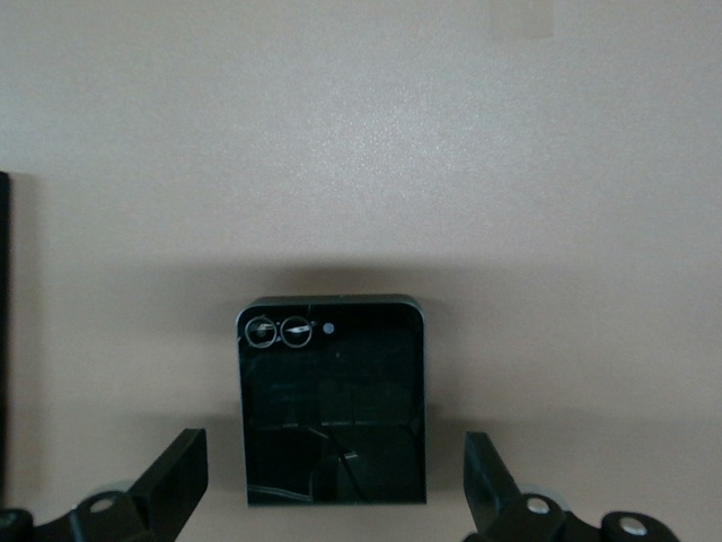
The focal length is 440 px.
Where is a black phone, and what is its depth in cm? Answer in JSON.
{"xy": [334, 411], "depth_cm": 15.5}
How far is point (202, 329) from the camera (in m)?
0.18
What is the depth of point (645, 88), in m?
0.16
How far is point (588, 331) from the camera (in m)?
0.18
